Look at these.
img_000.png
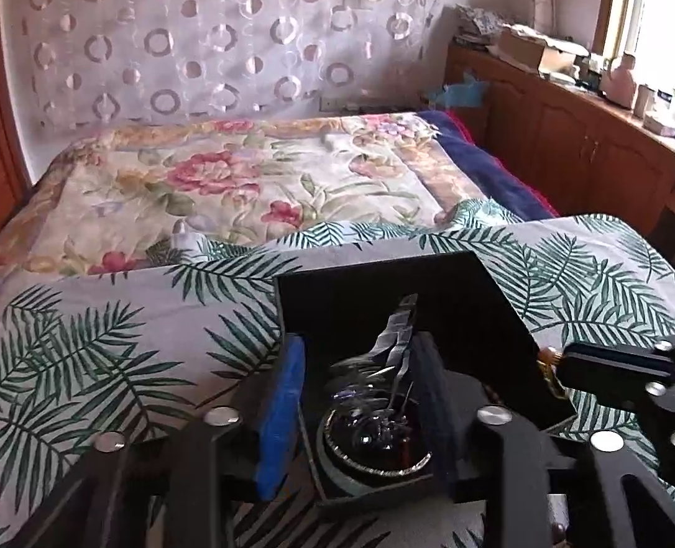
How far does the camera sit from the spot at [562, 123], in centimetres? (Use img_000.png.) 130.3 cm
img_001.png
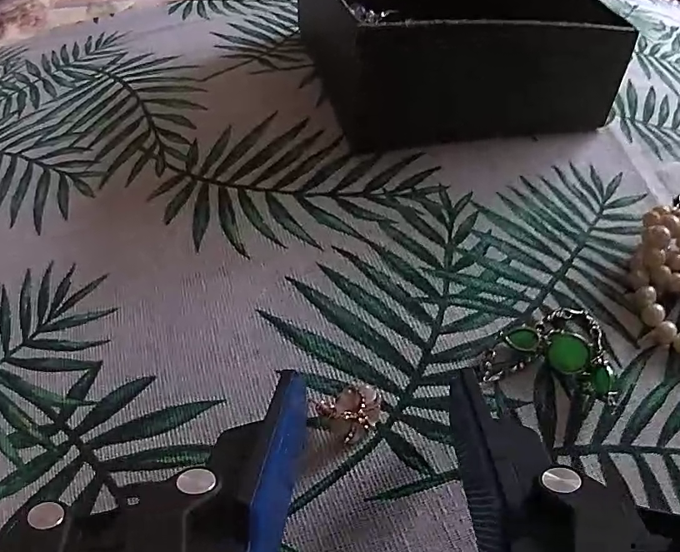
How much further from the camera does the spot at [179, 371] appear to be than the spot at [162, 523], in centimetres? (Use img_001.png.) 7.1 cm
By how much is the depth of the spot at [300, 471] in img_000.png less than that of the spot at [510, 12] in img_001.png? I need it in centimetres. 7.4 cm
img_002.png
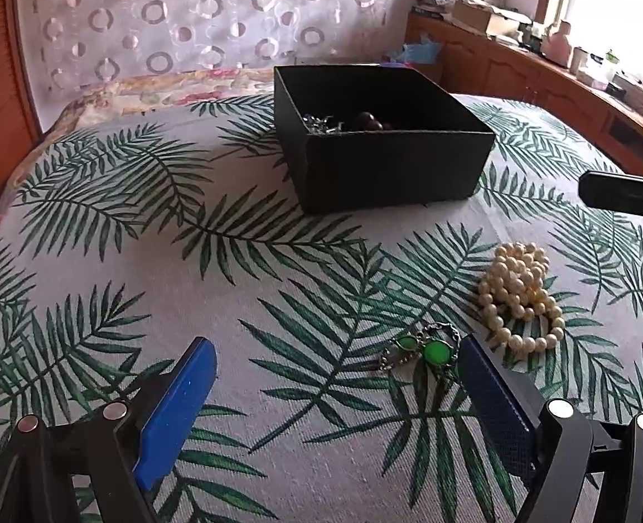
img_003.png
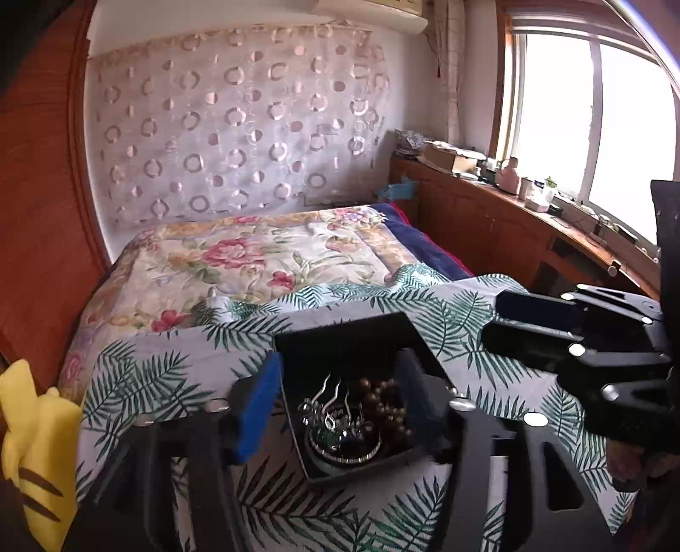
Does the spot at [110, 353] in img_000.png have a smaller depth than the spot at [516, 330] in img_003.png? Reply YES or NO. NO
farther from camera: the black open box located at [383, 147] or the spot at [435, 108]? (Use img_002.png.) The spot at [435, 108]
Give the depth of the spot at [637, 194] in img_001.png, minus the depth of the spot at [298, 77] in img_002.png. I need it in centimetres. -6.0 cm
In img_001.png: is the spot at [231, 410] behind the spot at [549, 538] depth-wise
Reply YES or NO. YES
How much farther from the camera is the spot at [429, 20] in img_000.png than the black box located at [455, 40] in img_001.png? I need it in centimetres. 157.7 cm
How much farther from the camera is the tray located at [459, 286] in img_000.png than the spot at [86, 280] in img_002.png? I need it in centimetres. 7.5 cm
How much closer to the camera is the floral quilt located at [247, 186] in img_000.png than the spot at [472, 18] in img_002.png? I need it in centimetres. 43.7 cm
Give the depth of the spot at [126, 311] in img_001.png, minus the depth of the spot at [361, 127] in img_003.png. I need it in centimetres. -163.8 cm
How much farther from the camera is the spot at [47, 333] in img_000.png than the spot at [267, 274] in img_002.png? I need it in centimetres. 5.4 cm
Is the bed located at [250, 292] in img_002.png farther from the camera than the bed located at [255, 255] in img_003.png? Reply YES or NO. NO
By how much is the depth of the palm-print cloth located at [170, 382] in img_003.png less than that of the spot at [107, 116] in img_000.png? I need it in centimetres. 139.8 cm
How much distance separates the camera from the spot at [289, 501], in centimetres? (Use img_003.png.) 15.0 cm
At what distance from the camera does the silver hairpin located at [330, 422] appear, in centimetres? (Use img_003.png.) 18.3 cm
